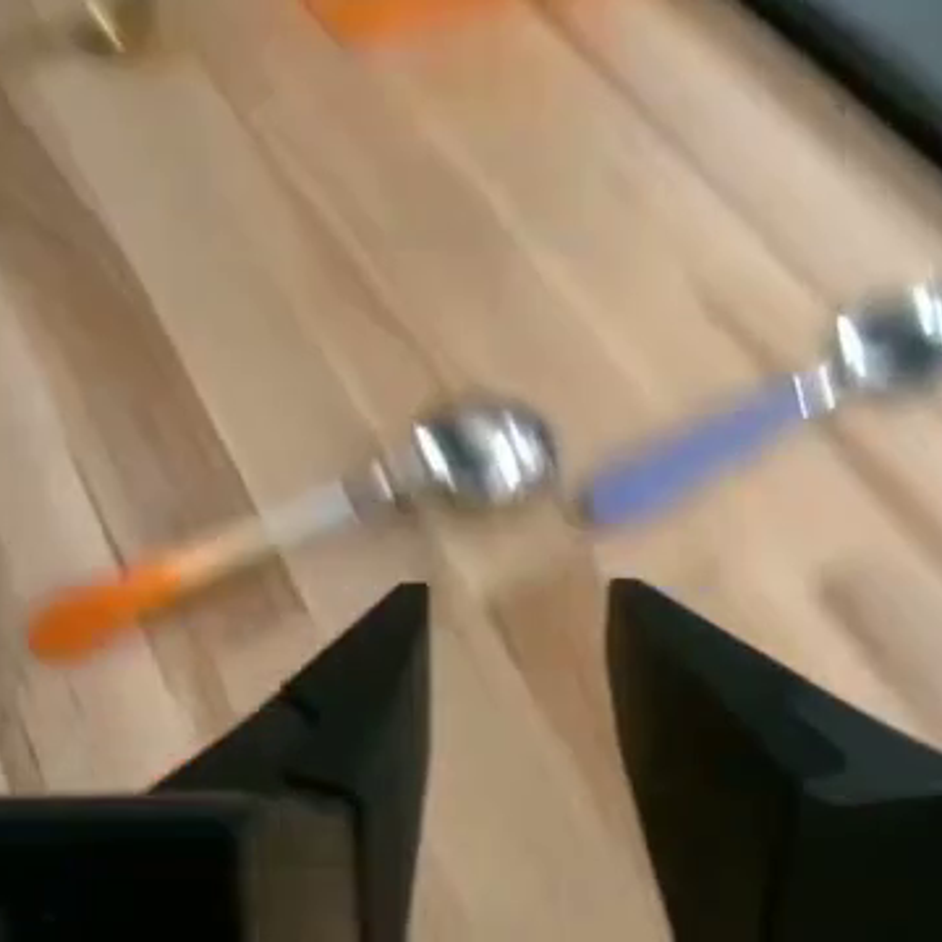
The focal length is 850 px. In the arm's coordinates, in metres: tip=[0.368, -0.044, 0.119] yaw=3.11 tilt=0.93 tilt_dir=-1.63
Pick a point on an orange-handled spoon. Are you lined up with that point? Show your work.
Orange-handled spoon: pixel (291, 529)
Going straight down, the gripper lands at: (465, 816)
Gap right in the image ≈ -0.052 m
Gap up in the image ≈ 0.080 m
Image right, in the arm's axes = (cos(yaw), sin(yaw)) = (cos(3.11), sin(3.11)) = (-1.000, 0.032)
Image up, in the arm's axes = (-sin(yaw), cos(yaw)) = (-0.032, -1.000)
Move = gap right × image right + gap up × image up = -0.052 × (-1.000, 0.032) + 0.080 × (-0.032, -1.000) = (0.049, -0.082) m
Goal = tip + move = (0.368, -0.044) + (0.049, -0.082) = (0.417, -0.126) m
Distance to move = √(0.049² + (-0.082)²) = 0.096 m
Lined up (within 0.02 m)? 0.096 ≥ 0.02, so no
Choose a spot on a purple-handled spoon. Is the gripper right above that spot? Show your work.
Purple-handled spoon: pixel (767, 409)
Going straight down, the gripper lands at: (465, 816)
Gap right in the image ≈ 0.105 m
Gap up in the image ≈ 0.130 m
Image right, in the arm's axes = (cos(yaw), sin(yaw)) = (cos(3.11), sin(3.11)) = (-1.000, 0.032)
Image up, in the arm's axes = (-sin(yaw), cos(yaw)) = (-0.032, -1.000)
Move = gap right × image right + gap up × image up = 0.105 × (-1.000, 0.032) + 0.130 × (-0.032, -1.000) = (-0.109, -0.127) m
Goal = tip + move = (0.368, -0.044) + (-0.109, -0.127) = (0.259, -0.171) m
Distance to move = √((-0.109)² + (-0.127)²) = 0.167 m
Lined up (within 0.02 m)? 0.167 ≥ 0.02, so no
